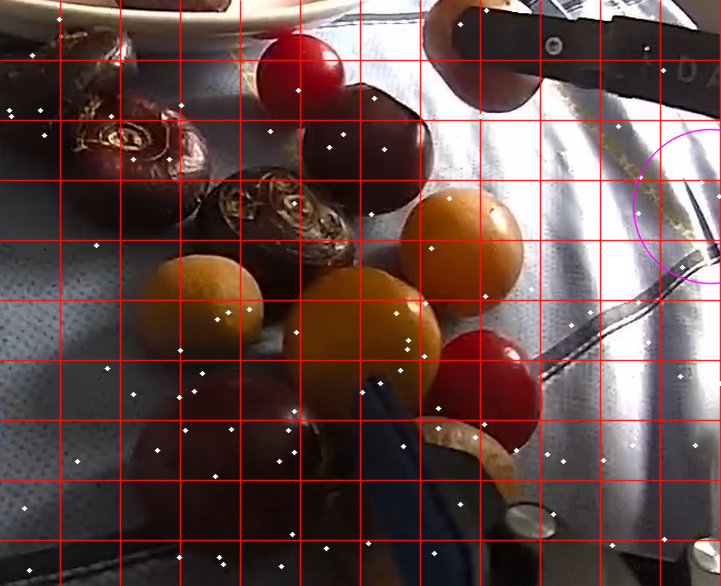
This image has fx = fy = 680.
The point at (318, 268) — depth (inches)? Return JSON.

{"value_in": 6.7}

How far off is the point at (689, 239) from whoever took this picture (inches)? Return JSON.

{"value_in": 10.6}

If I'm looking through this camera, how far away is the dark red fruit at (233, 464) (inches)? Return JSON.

{"value_in": 4.7}

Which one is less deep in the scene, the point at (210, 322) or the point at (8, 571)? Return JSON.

{"value": "point at (8, 571)"}

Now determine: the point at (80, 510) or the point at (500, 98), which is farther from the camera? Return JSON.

{"value": "point at (500, 98)"}

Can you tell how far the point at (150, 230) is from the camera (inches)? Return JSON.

{"value_in": 6.8}

